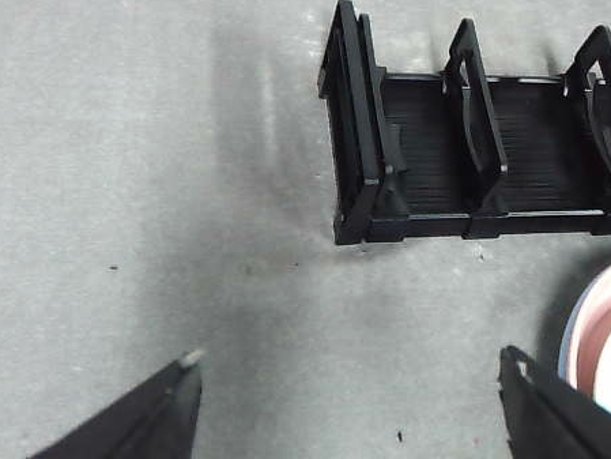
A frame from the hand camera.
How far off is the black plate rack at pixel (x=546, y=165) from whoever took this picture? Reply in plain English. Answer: Around 41.6 cm.
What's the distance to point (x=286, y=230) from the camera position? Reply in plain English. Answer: It's roughly 37.6 cm from the lens.
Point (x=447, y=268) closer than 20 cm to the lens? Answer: No.
